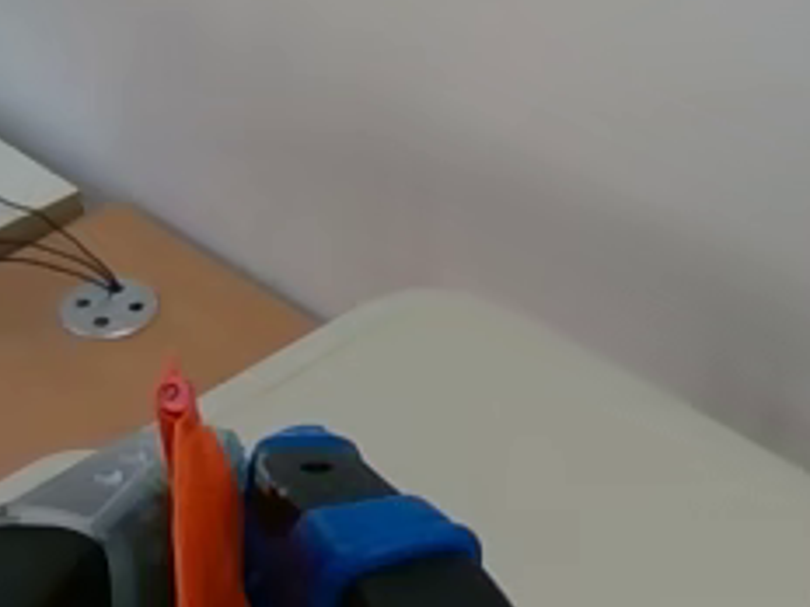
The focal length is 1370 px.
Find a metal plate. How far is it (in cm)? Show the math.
Position in the image: (96, 312)
Edge pixels: (60, 316), (158, 308)
Size in the image = sqrt((158 - 60)^2 + (316 - 308)^2) = 98 px
Physical size: about 7.4 cm
Depth = focal length * physical size / size in the image = 1370 * 7.4 / 98 = 103.4 cm
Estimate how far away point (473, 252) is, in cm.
88.4
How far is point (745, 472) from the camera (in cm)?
59.1
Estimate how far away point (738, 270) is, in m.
0.74
